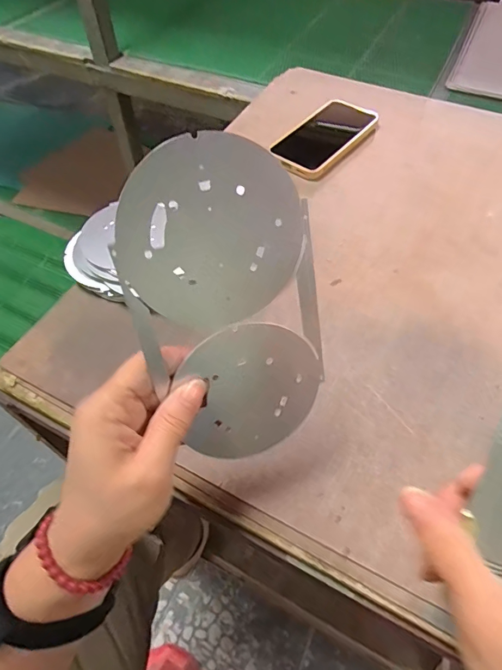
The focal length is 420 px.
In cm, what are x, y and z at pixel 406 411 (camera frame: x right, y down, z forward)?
(12.9, 6.3, 35.2)

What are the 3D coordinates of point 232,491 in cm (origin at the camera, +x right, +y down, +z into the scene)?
(-1.4, 11.7, 31.9)

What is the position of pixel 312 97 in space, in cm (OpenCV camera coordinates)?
(8.9, -34.6, 61.9)

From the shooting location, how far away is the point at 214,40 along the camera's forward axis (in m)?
0.988

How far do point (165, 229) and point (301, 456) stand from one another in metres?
0.211

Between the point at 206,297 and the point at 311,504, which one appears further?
the point at 311,504

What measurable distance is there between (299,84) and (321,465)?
1.859 ft

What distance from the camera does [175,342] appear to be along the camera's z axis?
229 mm

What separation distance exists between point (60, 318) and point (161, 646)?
832mm

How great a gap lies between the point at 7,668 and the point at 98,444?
0.171 m

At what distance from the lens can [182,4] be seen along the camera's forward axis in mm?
989

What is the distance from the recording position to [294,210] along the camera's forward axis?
220 millimetres

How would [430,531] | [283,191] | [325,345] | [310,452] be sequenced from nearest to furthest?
[430,531], [283,191], [310,452], [325,345]

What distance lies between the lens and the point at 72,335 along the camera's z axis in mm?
412

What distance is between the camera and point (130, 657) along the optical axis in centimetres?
35.9

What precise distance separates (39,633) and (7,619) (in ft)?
0.066

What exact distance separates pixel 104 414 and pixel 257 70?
0.985 meters

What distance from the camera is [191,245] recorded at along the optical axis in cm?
21.0

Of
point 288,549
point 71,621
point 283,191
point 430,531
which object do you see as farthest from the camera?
point 288,549

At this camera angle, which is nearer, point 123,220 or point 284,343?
point 123,220

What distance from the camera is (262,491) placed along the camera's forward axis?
318 millimetres

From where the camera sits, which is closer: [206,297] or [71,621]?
[206,297]

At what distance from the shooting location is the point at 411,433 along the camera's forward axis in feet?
1.109
